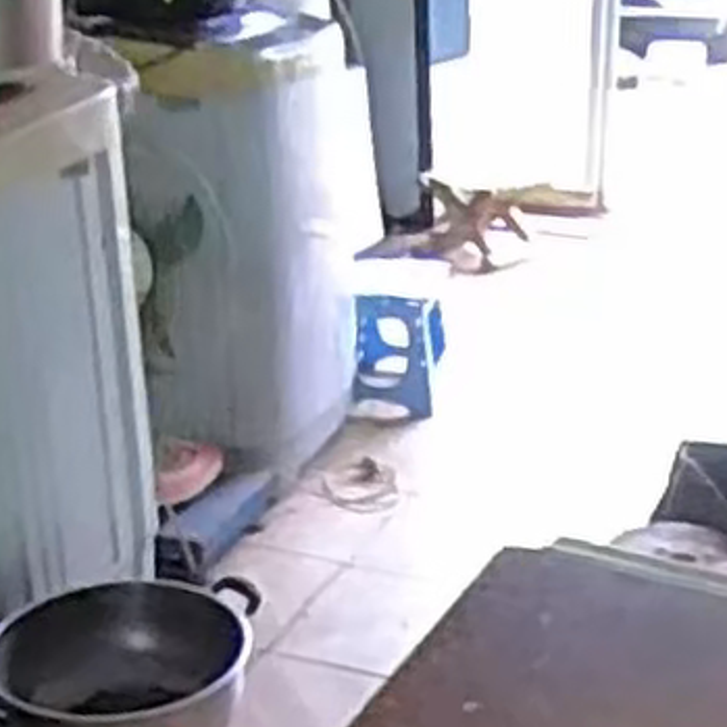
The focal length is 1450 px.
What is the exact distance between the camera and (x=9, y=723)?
5.631 ft

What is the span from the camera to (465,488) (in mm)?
2678

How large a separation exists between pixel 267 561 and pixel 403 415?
0.682 metres

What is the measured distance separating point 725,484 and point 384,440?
0.803 metres

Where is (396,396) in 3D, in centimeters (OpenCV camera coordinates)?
(6.7, 6.8, 297.3)

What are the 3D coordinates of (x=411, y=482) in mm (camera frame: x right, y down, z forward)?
(87, 217, 2664)

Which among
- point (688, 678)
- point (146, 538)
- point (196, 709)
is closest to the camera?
point (688, 678)

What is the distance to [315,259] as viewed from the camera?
2.606 metres

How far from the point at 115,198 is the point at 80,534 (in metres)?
0.452

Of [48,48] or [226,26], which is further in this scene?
[226,26]

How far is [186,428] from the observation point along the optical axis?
237.5cm

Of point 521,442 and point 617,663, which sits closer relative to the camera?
point 617,663

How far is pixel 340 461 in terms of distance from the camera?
8.844 ft

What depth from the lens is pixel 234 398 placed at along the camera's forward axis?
2408 millimetres

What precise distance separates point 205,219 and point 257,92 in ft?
0.747

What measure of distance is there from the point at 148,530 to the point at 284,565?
1.081 ft

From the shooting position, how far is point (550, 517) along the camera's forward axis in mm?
2602

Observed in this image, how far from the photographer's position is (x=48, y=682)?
174.4 cm

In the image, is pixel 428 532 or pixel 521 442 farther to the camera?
pixel 521 442

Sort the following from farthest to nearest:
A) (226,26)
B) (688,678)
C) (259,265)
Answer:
(226,26), (259,265), (688,678)

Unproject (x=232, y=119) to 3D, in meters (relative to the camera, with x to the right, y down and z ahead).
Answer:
(-0.209, -0.388, 2.297)

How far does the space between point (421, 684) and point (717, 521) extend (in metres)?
1.573

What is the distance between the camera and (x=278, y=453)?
2.504 metres
